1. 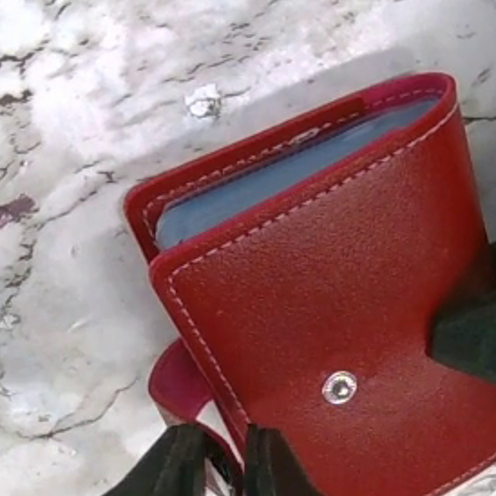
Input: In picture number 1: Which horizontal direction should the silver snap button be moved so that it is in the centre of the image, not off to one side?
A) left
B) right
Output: A
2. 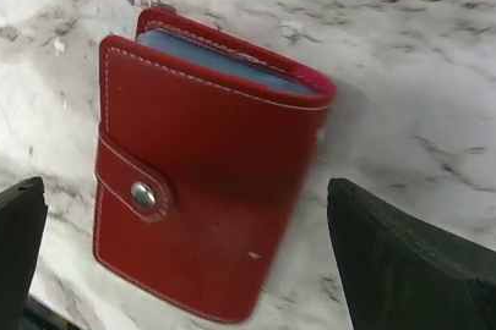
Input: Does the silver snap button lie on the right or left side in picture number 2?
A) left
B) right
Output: A
